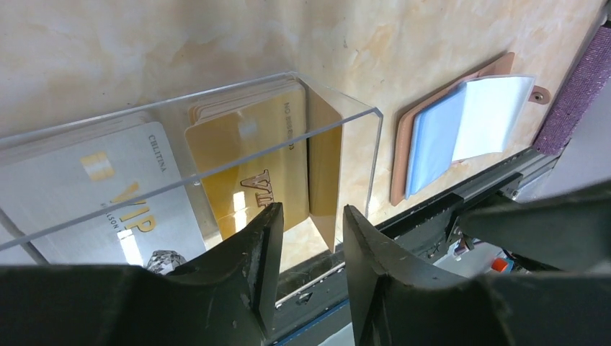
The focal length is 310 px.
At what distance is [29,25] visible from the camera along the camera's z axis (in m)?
0.10

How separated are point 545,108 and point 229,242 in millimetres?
525

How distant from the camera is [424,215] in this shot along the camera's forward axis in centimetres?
38.7

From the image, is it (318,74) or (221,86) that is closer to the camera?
(221,86)

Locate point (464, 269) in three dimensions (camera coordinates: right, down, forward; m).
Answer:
(0.315, 0.197, 0.632)

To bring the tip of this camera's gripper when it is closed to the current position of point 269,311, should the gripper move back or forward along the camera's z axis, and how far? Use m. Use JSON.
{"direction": "back", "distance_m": 0.046}

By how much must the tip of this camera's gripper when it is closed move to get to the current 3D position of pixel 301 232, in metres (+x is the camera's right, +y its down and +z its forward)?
(-0.007, 0.027, 0.097)

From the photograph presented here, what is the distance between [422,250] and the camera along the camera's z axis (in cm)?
42.4

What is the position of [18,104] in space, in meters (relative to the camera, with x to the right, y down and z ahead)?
(-0.103, -0.024, 0.109)

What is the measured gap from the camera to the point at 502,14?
264 mm

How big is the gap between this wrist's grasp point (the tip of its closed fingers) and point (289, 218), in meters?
0.04

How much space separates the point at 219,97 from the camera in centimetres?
14.8

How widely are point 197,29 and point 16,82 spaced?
65 mm

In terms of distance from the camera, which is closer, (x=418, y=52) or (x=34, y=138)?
(x=34, y=138)

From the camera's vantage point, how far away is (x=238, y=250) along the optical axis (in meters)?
0.09

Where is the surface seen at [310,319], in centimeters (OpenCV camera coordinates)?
(0.0, 15.5, 32.9)

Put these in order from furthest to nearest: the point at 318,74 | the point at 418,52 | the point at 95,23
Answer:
the point at 418,52 → the point at 318,74 → the point at 95,23

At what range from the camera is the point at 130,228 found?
0.14 meters

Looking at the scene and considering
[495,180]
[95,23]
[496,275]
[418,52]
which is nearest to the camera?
[496,275]

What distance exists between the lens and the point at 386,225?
344 mm

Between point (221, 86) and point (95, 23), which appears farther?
point (221, 86)

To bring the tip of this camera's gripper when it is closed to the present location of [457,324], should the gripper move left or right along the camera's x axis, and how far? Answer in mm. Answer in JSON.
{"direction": "right", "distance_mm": 18}

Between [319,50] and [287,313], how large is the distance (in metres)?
0.24

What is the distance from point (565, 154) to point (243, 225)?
29.61 inches

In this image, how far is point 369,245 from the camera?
0.305 feet

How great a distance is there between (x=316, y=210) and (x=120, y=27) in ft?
0.42

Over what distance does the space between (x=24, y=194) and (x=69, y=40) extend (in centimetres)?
5.9
